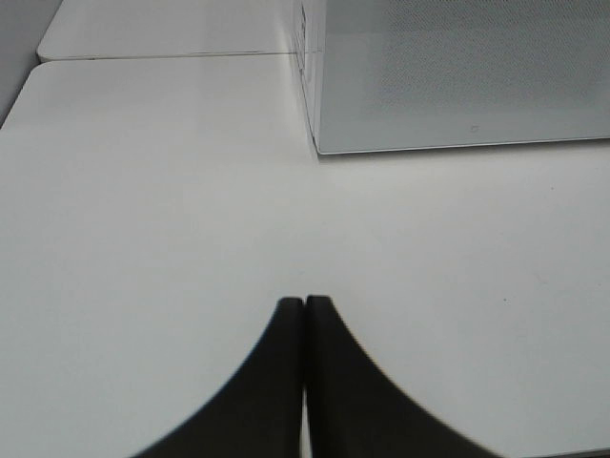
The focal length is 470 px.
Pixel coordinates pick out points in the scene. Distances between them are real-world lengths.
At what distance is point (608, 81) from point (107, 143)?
21.26 inches

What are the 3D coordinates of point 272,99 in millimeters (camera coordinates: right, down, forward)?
(-40, -140, 609)

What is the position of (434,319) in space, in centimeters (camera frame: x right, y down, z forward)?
(10.9, 9.2, 39.3)

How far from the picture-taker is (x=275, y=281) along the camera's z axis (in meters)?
0.418

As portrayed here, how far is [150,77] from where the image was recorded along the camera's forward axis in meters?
0.642

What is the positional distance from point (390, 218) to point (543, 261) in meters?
0.143

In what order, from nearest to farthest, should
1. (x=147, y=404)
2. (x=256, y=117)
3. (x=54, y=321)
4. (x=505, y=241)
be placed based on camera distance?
(x=147, y=404) < (x=54, y=321) < (x=505, y=241) < (x=256, y=117)

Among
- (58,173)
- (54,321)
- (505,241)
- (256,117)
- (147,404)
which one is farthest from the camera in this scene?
(256,117)

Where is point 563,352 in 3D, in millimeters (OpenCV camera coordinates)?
(204, 113, 373)

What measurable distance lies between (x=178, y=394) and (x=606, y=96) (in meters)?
0.497

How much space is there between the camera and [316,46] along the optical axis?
1.440 feet

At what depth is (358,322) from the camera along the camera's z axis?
0.391 meters

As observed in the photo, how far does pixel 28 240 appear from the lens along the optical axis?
451mm

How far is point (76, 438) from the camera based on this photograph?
12.95 inches

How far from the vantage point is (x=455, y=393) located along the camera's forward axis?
0.351 meters

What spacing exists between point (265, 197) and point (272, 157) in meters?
0.063

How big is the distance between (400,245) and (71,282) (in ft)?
0.982

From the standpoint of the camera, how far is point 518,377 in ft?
1.180

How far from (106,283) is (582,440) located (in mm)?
390

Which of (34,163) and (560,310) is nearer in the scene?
(560,310)

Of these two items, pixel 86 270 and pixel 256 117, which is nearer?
pixel 86 270

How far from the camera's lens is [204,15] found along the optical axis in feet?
2.511
